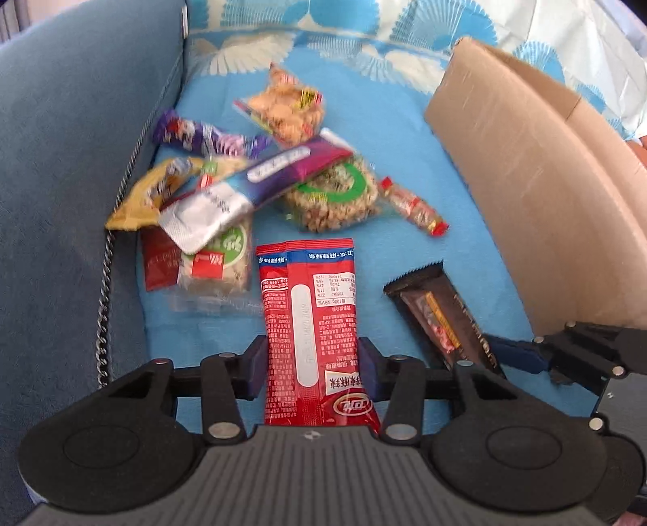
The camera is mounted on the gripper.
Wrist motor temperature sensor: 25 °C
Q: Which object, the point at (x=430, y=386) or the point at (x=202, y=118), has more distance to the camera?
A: the point at (x=202, y=118)
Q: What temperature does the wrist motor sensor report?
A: 25 °C
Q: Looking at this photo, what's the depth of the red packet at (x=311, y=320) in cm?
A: 15.3 cm
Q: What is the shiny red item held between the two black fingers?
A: It is a packaged snack in a red wrapper.
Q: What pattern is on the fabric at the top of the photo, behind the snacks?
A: It has a blue and white pattern of fan-like or shell-like shapes.
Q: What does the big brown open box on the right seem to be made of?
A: It seems to be made of cardboard.
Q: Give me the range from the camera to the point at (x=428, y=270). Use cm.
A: 19.6 cm
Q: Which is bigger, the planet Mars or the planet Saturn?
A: Saturn is much bigger than Mars.
